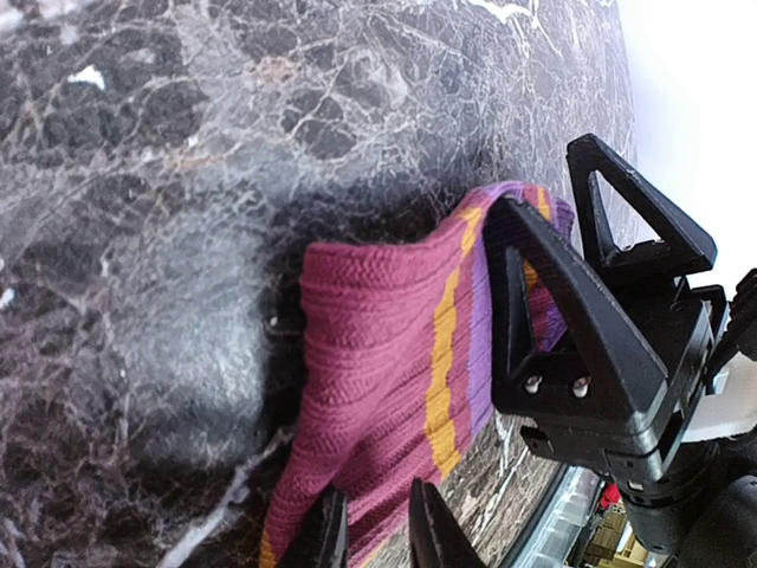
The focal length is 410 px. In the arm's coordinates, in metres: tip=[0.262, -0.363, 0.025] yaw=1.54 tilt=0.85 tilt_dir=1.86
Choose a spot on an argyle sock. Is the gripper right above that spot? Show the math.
Argyle sock: pixel (398, 397)
Spot straight below the gripper: (365, 490)
Offset right in the image ≈ 0.012 m
Offset up in the image ≈ 0.022 m
Image right, in the arm's axes = (cos(yaw), sin(yaw)) = (cos(1.54), sin(1.54)) = (0.031, 1.000)
Image up, in the arm's axes = (-sin(yaw), cos(yaw)) = (-1.000, 0.031)
Move = offset right × image right + offset up × image up = 0.012 × (0.031, 1.000) + 0.022 × (-1.000, 0.031) = (-0.022, 0.013) m
New position = tip + move = (0.262, -0.363) + (-0.022, 0.013) = (0.240, -0.350) m
Distance to move = √((-0.022)² + 0.013²) = 0.026 m
Lined up (within 0.02 m)? 0.026 ≥ 0.02, so no
